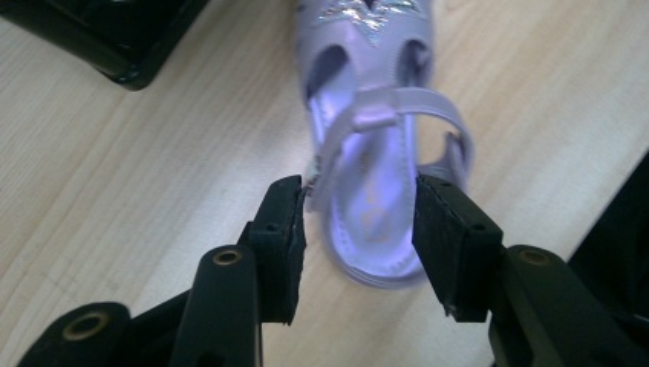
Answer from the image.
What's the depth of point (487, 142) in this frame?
Approx. 0.185 m.
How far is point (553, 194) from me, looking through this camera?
Approx. 0.182 m.
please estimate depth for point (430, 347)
Approx. 0.183 m.
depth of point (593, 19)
Approx. 0.183 m.
